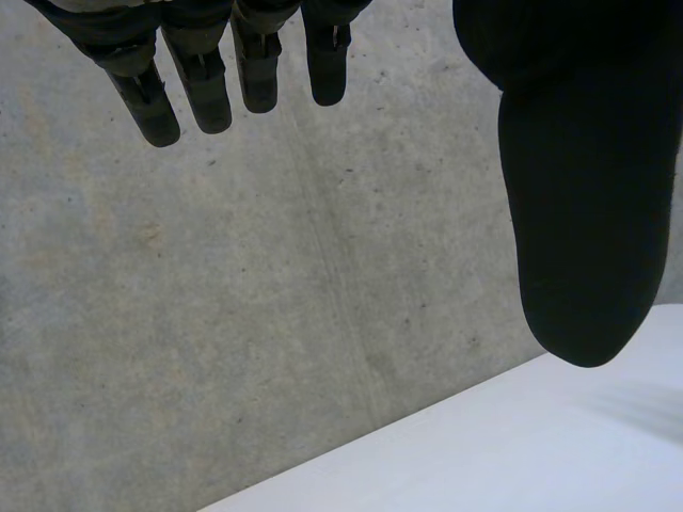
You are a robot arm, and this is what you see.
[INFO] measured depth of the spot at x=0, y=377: 0.552 m
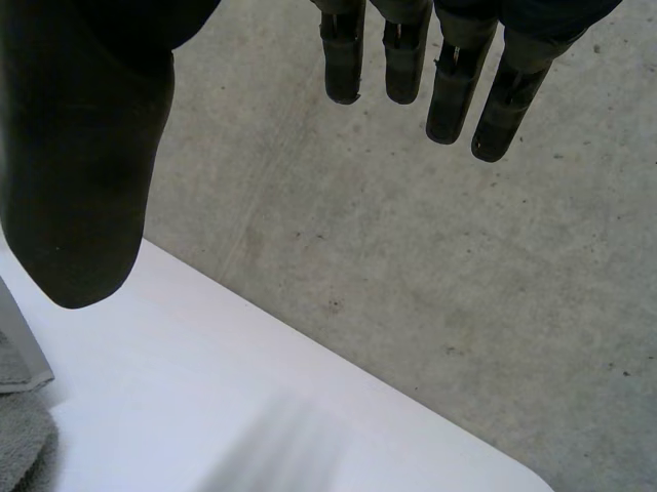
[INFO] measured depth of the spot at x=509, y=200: 0.610 m
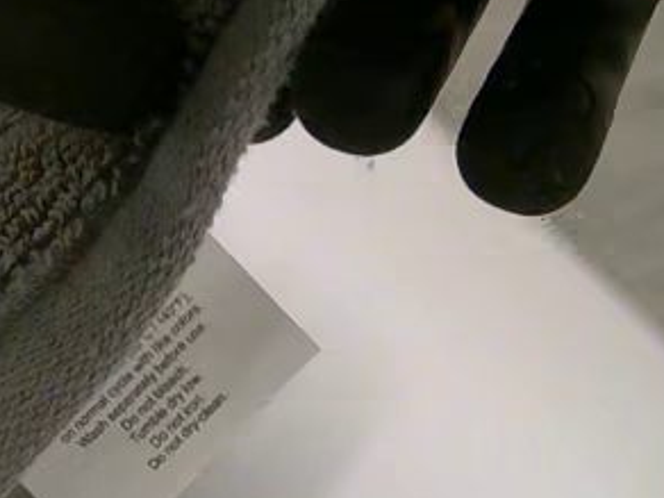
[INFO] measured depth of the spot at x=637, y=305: 0.591 m
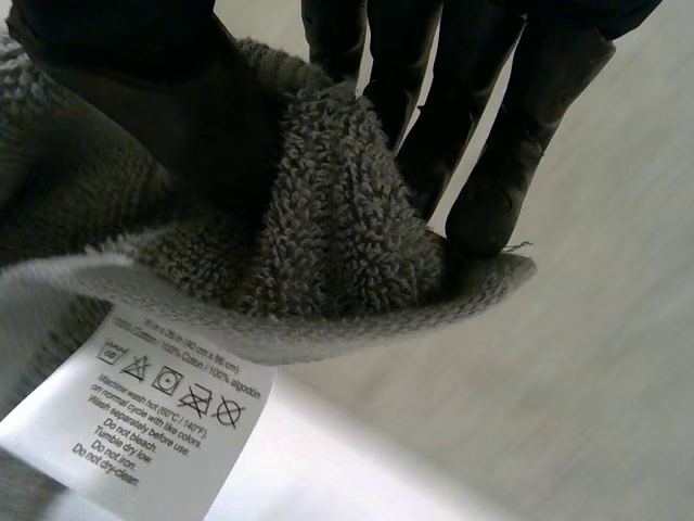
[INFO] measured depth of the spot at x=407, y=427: 0.568 m
